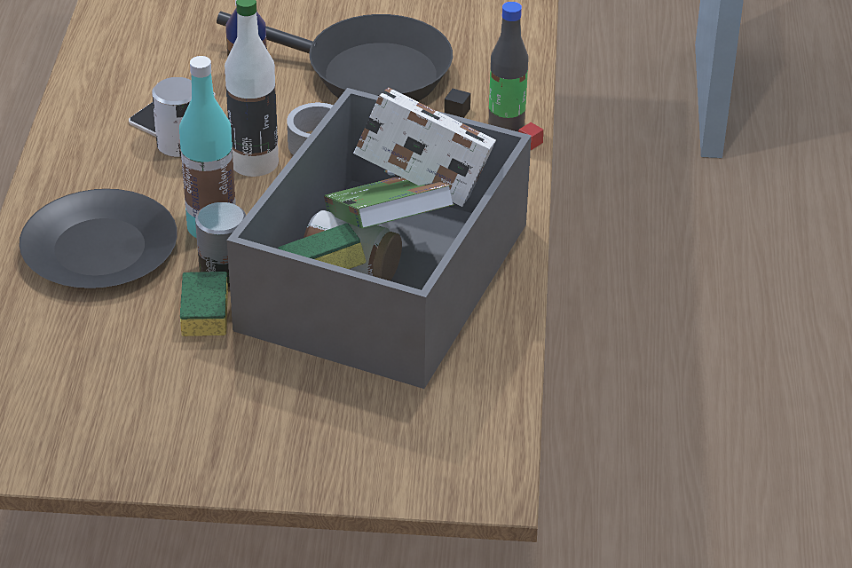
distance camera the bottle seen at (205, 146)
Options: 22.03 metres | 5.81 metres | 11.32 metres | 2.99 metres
2.99 metres
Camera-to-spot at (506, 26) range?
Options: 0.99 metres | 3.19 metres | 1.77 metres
3.19 metres
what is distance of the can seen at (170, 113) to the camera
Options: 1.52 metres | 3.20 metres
3.20 metres
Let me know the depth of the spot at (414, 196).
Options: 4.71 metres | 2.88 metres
2.88 metres
